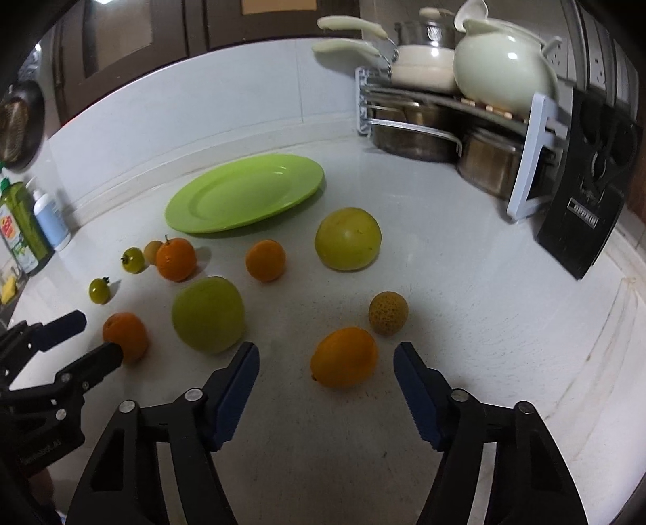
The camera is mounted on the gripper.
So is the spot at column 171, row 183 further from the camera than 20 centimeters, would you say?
Yes
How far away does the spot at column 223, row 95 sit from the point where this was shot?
Roughly 36.1 centimeters
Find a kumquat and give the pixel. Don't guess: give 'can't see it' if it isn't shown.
column 344, row 357
